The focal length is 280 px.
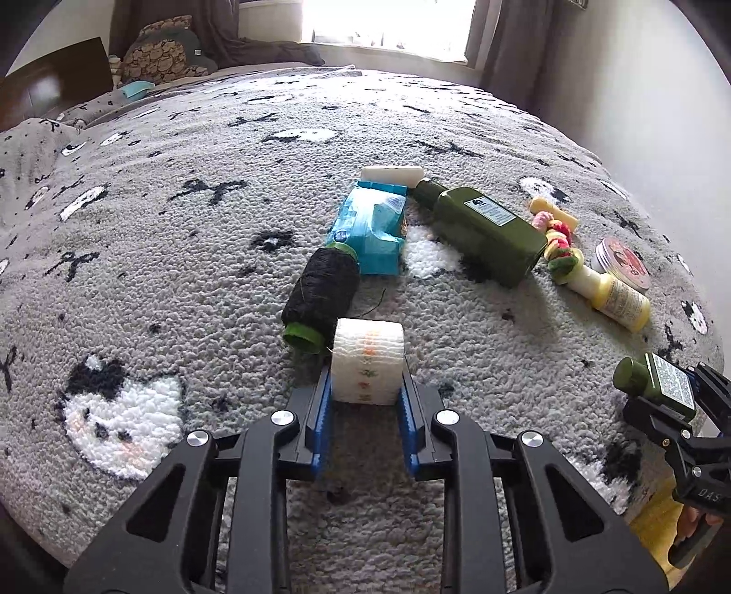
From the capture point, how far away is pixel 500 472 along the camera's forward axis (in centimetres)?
6.4

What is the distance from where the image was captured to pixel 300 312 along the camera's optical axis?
0.378 feet

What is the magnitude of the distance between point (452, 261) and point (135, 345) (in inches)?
7.99

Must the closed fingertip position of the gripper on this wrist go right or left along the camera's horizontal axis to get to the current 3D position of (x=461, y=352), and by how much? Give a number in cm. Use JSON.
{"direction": "right", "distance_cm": 5.0}

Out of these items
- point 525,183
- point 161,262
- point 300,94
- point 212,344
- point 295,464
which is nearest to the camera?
point 295,464

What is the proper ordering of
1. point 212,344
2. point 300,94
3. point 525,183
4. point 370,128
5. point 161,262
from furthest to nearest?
point 300,94
point 370,128
point 525,183
point 161,262
point 212,344

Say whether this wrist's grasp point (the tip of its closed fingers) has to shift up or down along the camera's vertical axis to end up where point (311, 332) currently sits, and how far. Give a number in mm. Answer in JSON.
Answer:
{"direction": "up", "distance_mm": 19}

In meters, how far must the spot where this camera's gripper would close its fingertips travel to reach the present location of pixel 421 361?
0.03

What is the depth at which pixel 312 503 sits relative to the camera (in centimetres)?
8.6

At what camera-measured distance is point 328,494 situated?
0.09 meters

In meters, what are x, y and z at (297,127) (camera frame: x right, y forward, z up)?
(-0.095, 0.329, 0.228)

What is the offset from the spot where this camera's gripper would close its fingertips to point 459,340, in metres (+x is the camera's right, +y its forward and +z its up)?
(0.050, 0.013, 0.010)

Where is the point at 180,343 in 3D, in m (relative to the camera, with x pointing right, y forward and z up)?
(-0.097, 0.122, -0.026)

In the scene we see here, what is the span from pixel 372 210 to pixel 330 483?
15.1 cm

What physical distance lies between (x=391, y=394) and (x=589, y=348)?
151mm

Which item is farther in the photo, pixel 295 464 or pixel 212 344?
pixel 212 344

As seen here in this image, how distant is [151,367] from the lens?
0.361 feet

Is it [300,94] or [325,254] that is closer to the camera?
[325,254]

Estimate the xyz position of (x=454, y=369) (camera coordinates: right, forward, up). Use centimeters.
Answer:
(4.3, 13.1, -3.7)

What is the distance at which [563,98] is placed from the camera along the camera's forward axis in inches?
42.67

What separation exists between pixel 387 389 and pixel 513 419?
70 millimetres

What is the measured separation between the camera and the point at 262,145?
0.28m

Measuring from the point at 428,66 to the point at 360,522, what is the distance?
1.80 m

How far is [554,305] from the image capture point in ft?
0.56

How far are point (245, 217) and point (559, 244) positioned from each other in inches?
9.70

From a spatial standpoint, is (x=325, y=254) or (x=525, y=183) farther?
(x=525, y=183)

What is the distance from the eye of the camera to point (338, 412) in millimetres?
112
